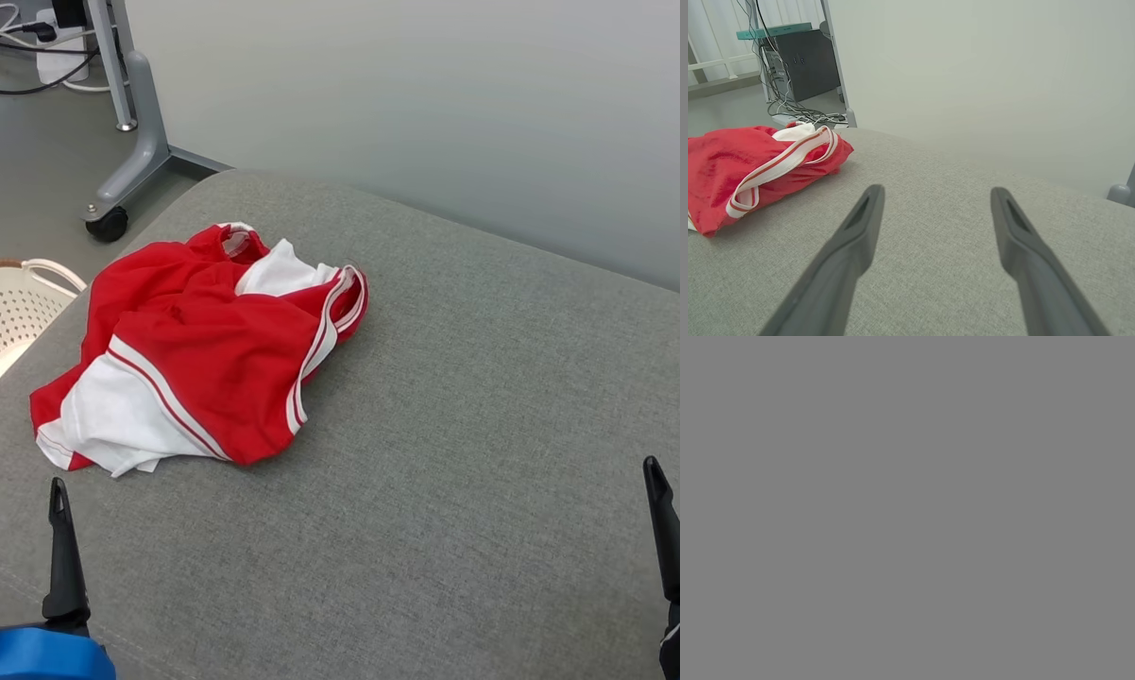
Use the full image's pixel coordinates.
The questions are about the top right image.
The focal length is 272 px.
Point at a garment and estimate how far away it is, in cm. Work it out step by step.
Pixel: (737, 174)
Endpoints: (715, 130), (755, 210)
Apparent size = √((755 - 715)² + (210 - 130)²) = 89 px
Physical size ≈ 10.1 cm
Depth = focal length × physical size / apparent size = 272 × 10.1 / 89 = 30.9 cm
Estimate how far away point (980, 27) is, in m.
0.633
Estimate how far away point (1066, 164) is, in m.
0.645
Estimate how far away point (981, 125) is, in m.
0.750
